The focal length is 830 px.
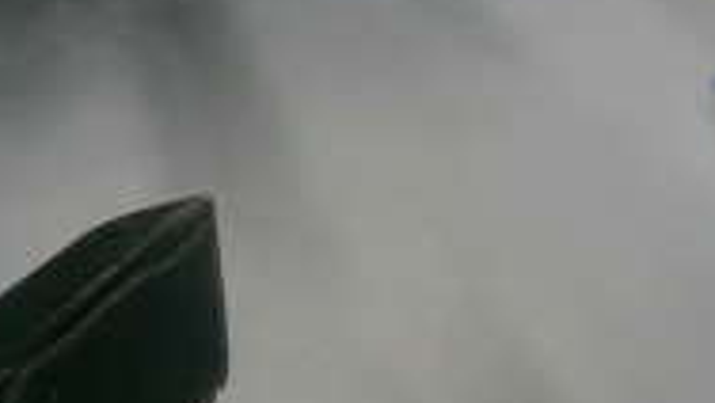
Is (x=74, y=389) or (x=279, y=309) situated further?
(x=279, y=309)

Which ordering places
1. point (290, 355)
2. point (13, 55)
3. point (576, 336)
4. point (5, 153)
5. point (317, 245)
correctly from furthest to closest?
point (13, 55) → point (5, 153) → point (317, 245) → point (290, 355) → point (576, 336)

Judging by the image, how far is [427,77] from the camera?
0.919 ft

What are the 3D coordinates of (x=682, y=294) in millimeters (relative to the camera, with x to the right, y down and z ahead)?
(82, 24, 198)

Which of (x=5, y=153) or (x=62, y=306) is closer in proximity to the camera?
(x=62, y=306)

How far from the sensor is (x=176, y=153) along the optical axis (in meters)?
0.289

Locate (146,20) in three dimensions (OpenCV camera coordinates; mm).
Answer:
(-81, -72, 350)

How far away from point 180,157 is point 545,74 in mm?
123

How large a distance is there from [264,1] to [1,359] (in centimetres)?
28.6

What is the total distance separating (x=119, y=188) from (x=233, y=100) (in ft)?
0.155

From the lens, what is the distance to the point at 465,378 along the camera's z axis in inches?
7.96

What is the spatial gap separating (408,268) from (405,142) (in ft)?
0.162

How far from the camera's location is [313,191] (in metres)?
0.259

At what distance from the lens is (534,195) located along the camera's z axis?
23.3 centimetres

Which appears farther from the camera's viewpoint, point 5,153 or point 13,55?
point 13,55

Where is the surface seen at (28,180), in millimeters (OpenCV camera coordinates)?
(-106, -7, 301)

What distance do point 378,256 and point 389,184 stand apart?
27 mm

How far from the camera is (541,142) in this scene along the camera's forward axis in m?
0.245

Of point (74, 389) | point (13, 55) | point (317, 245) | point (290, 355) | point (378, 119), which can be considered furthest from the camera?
point (13, 55)

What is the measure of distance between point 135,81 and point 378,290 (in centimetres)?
14.5

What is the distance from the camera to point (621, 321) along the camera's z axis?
0.199 meters

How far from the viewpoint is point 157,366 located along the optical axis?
79 millimetres

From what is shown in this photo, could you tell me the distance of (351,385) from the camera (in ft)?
0.691
